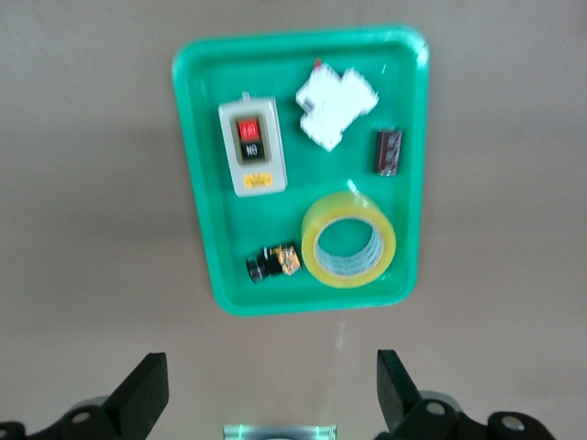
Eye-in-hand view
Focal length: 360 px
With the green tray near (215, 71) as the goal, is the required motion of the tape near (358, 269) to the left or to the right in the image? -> left
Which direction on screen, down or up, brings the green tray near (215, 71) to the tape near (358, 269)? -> down
